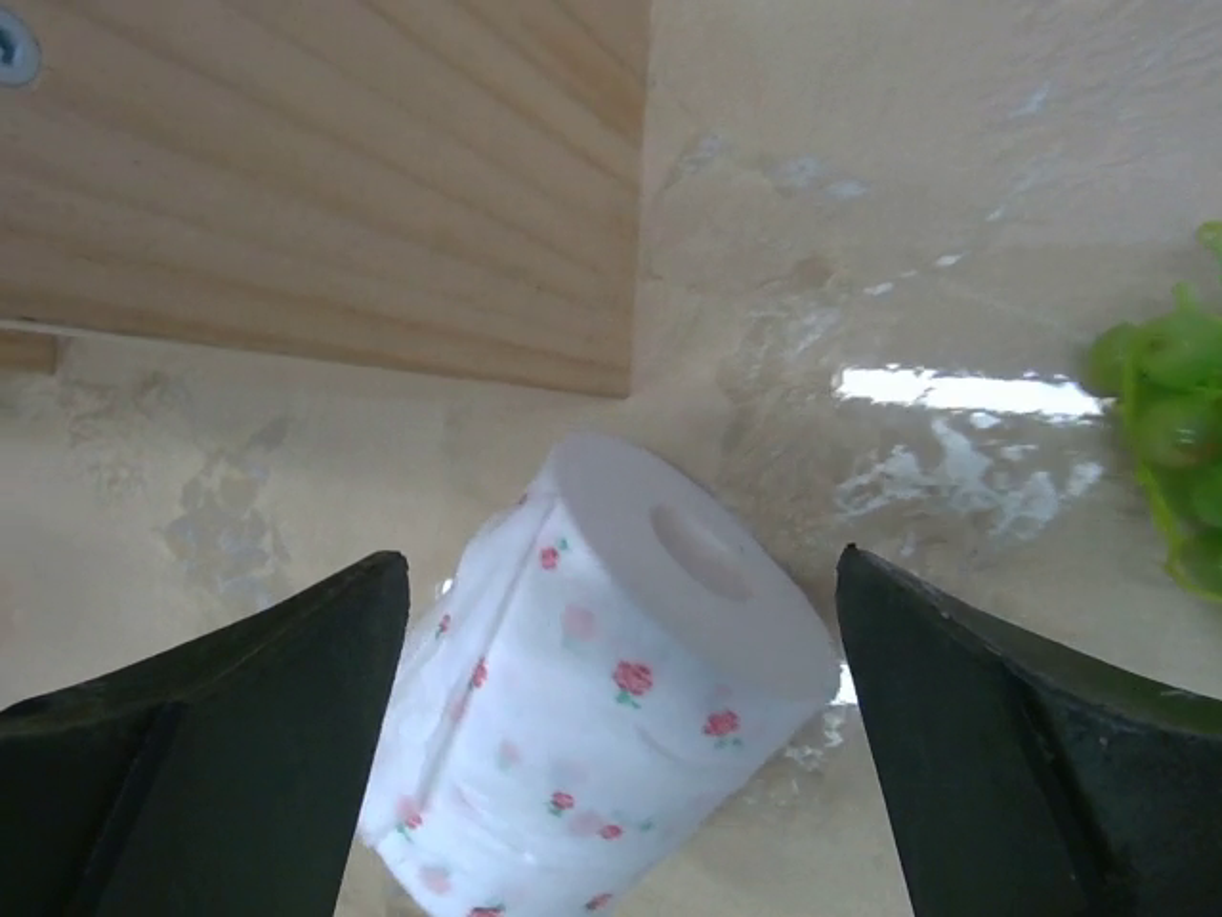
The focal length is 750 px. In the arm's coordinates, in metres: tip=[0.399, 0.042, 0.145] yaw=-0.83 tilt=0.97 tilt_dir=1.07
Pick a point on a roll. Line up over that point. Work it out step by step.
Roll: at (617, 658)
Where the gripper would land: (776, 528)
Gap right in the image: about -0.013 m
Gap up in the image: about -0.026 m
Image right, in the arm's axes = (cos(yaw), sin(yaw)) = (cos(-0.83), sin(-0.83)) = (0.675, -0.738)
Image up, in the arm's axes = (-sin(yaw), cos(yaw)) = (0.738, 0.675)
Move = gap right * image right + gap up * image up = -0.013 * (0.675, -0.738) + (-0.026) * (0.738, 0.675) = (-0.028, -0.008) m
New position = tip + move = (0.399, 0.042) + (-0.028, -0.008) = (0.371, 0.034) m
Length of the move = sqrt((-0.028)^2 + (-0.008)^2) = 0.029 m
Lined up to begin with (within 0.02 m)? 0.029 >= 0.02, so no
